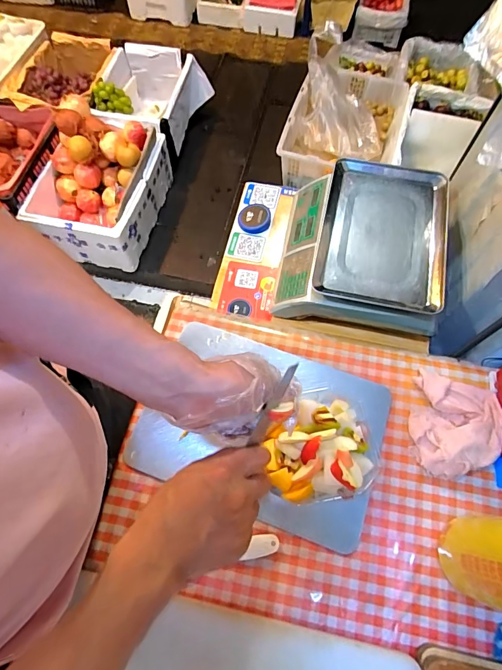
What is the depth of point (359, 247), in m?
0.756
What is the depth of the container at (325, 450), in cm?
52.8
